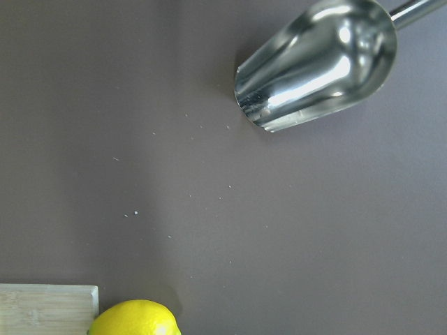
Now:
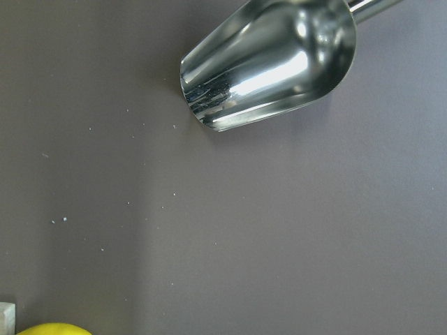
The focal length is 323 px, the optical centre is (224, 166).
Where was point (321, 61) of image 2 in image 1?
[362, 64]
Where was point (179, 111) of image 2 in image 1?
[233, 113]
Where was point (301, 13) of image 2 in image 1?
[345, 22]
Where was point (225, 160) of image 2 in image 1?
[273, 155]
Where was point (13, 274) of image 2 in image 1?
[95, 261]
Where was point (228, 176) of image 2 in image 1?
[276, 168]
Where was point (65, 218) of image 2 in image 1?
[136, 212]
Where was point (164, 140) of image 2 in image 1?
[219, 140]
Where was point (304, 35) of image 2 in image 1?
[347, 41]
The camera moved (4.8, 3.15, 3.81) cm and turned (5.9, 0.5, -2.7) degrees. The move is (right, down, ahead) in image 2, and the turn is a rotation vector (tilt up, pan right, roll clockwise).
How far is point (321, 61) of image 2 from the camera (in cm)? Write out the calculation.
Match in image 1: (362, 64)
Lens distortion: small
With the camera's turn undone = (362, 64) rotated by (-5.9, -0.5, 2.7) degrees = (359, 106)
Parallax in y = 106 − 61 = 45 px
Pixels from centre = 106 − 166 = -60 px
Depth = (focal length × move down − pixels from centre × move ahead) ÷ parallax = (323 × 3.15 − (-60) × 3.81) ÷ 45 = (1017.45 − (-228.6)) ÷ 45 = 1246.05 ÷ 45 = 27.7 cm
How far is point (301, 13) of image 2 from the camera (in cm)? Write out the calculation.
Match in image 1: (345, 22)
Lens distortion: small
With the camera's turn undone = (345, 22) rotated by (-5.9, -0.5, 2.7) degrees = (343, 66)
Parallax in y = 66 − 13 = 53 px
Pixels from centre = 66 − 166 = -100 px
Depth = (focal length × move down − pixels from centre × move ahead) ÷ parallax = (323 × 3.15 − (-100) × 3.81) ÷ 53 = (1017.45 − (-381)) ÷ 53 = 1398.45 ÷ 53 = 26.4 cm
